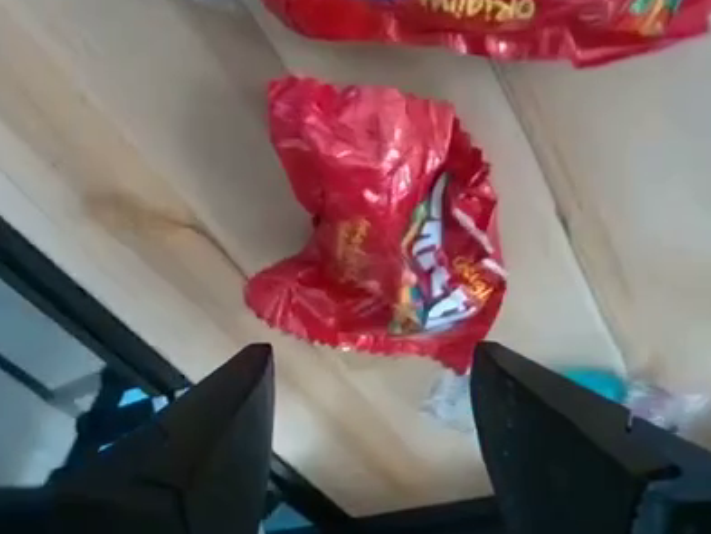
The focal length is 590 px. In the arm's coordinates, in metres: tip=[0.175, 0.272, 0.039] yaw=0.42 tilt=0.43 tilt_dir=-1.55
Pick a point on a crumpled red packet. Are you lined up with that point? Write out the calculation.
Crumpled red packet: at (382, 230)
Where the gripper would land: (395, 282)
Offset right in the image ~ -0.004 m
Offset up in the image ~ 0.014 m
Image right, in the arm's axes = (cos(yaw), sin(yaw)) = (cos(0.42), sin(0.42)) = (0.913, 0.408)
Image up, in the arm's axes = (-sin(yaw), cos(yaw)) = (-0.408, 0.913)
Move = offset right * image right + offset up * image up = -0.004 * (0.913, 0.408) + 0.014 * (-0.408, 0.913) = (-0.009, 0.011) m
Goal = tip + move = (0.175, 0.272) + (-0.009, 0.011) = (0.166, 0.283) m
Length of the move = sqrt((-0.009)**2 + 0.011**2) = 0.014 m
Lined up (within 0.02 m)? 0.014 < 0.02, so yes
